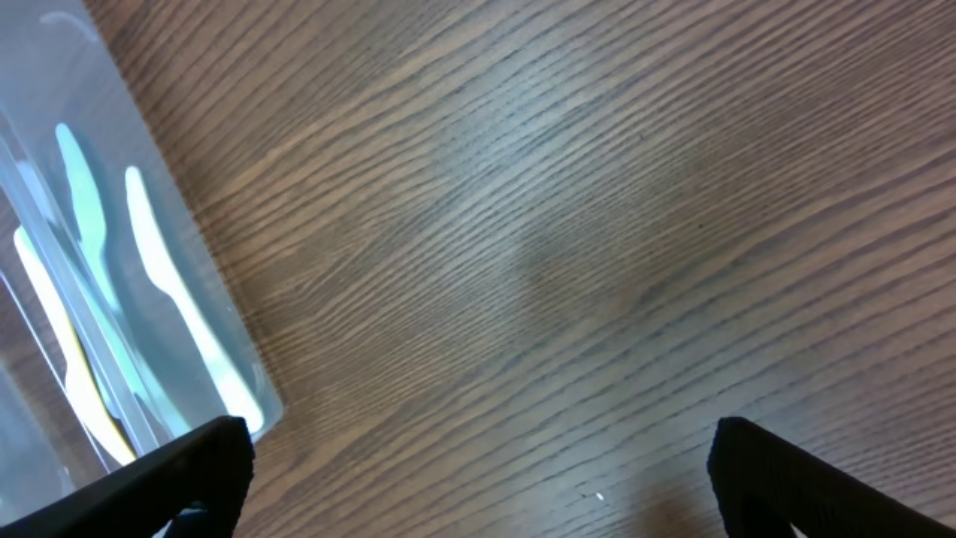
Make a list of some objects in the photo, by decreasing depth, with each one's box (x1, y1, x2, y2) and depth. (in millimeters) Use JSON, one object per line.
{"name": "white plastic knife", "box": [13, 227, 136, 465], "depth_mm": 321}
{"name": "clear plastic container", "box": [0, 0, 282, 525], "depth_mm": 312}
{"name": "white plastic knife", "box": [125, 166, 264, 433], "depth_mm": 295}

